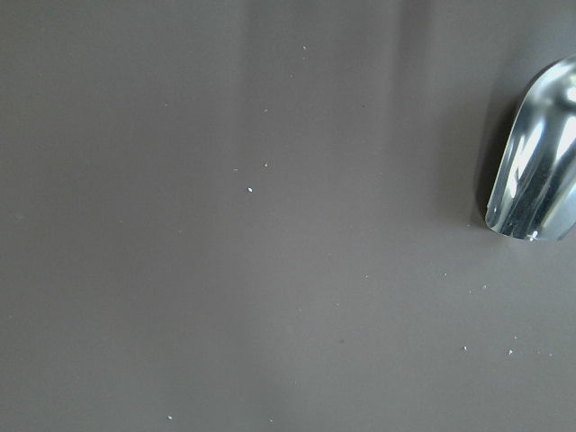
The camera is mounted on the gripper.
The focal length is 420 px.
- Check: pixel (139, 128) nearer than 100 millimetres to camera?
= no
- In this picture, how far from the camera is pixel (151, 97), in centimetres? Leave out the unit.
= 32.0
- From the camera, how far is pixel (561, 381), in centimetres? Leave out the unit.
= 36.1
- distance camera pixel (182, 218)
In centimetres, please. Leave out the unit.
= 32.9
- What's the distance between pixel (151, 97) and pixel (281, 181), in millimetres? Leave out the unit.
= 118
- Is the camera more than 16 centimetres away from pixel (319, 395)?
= yes
